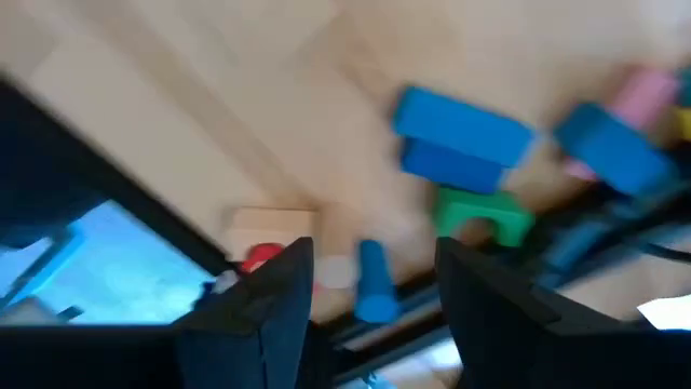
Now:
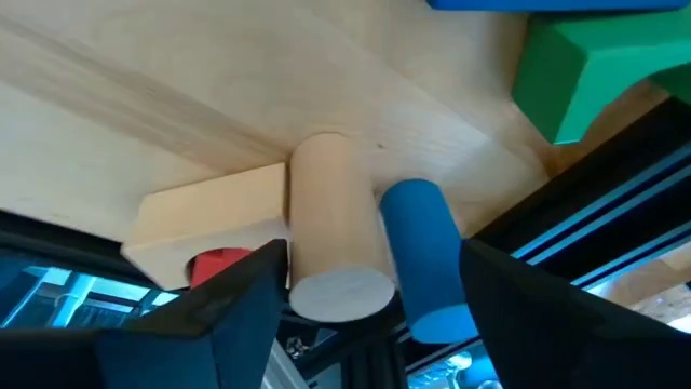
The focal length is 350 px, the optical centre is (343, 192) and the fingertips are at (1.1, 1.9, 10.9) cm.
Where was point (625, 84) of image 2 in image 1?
[465, 218]
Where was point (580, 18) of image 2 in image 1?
[453, 188]
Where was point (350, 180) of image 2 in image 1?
[346, 231]
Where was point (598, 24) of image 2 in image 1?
[458, 192]
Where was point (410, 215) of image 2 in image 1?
[370, 255]
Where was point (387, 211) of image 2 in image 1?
[362, 250]
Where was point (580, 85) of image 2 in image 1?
[447, 214]
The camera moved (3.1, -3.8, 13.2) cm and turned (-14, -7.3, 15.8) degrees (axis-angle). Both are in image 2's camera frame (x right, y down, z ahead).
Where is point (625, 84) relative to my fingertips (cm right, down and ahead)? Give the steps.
Same point in image 1: (465, 218)
Lens distortion: small
Without the rotation = (465, 218) rotated by (14, 7.3, -15.8) degrees = (511, 88)
Shift in x = 511 - 625 = -114 px
Pixels from centre = 511 - 343 = 168 px
Depth = (focal length * move right - pixels from centre * move ahead) / shift = (350 * 3.1 - 168 * 13.2) / (-114) = (1085 - 2217.6) / (-114) = -1132.6 / (-114) = 9.9 cm
Right of the camera = (x - centre x) * depth / focal length = (625 - 343) * 9.9 / 350 = 8.0 cm
Down from the camera = (y - centre y) * depth / focal length = (84 - 192) * 9.9 / 350 = -3.1 cm
Offset = (right, down, depth) - fingertips = (8.0, -3.1, 9.9) - (1.1, 1.9, 10.9) = (6.9, -5.0, -1.0) cm
Between the fingers? no
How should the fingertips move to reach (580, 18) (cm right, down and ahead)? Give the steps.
Same point in image 1: (453, 188)
Lens distortion: small
Without the rotation = (453, 188) rotated by (14, 7.3, -15.8) degrees = (492, 59)
Shift in x = 492 - 580 = -88 px
Pixels from centre = 492 - 343 = 149 px
Depth = (focal length * move right - pixels from centre * move ahead) / shift = (350 * 3.1 - 149 * 13.2) / (-88) = (1085 - 1966.8) / (-88) = -881.8 / (-88) = 10.0 cm
Right of the camera = (x - centre x) * depth / focal length = (580 - 343) * 10.0 / 350 = 6.8 cm
Down from the camera = (y - centre y) * depth / focal length = (18 - 192) * 10.0 / 350 = -5.0 cm
Offset = (right, down, depth) - fingertips = (6.8, -5.0, 10.0) - (1.1, 1.9, 10.9) = (5.7, -6.9, -0.9) cm
Between the fingers? no
